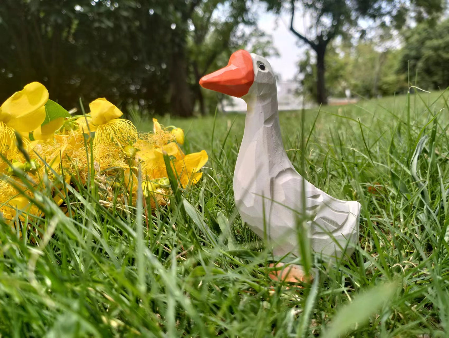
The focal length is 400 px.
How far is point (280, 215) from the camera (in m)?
0.163
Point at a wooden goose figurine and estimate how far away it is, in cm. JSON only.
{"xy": [276, 172], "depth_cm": 16.5}
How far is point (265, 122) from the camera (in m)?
0.168
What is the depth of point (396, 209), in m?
0.184
